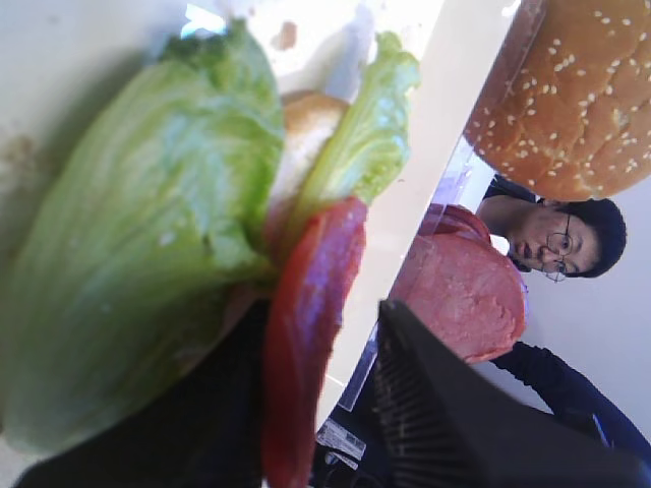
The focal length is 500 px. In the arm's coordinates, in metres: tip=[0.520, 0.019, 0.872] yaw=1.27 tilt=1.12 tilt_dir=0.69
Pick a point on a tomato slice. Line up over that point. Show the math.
Tomato slice: pixel (306, 347)
Spot straight below the gripper: (230, 283)
Offset right in the picture ≈ -0.014 m (as if seen from straight overhead; perspective puts the point's pixel right of the landing spot)
Offset up in the picture ≈ 0.020 m (as if seen from straight overhead; perspective puts the point's pixel below the landing spot)
Picture right, in the arm's axes = (cos(yaw), sin(yaw)) = (cos(1.27), sin(1.27)) = (0.296, 0.955)
Picture up, in the arm's axes = (-sin(yaw), cos(yaw)) = (-0.955, 0.296)
Move = offset right · picture right + offset up · picture up = -0.014 · (0.296, 0.955) + 0.020 · (-0.955, 0.296) = (-0.023, -0.007) m
Goal = tip + move = (0.520, 0.019) + (-0.023, -0.007) = (0.497, 0.012) m
Distance to move = √((-0.023)² + (-0.007)²) = 0.024 m
Lined up already (within 0.02 m)? 0.024 ≥ 0.02, so no
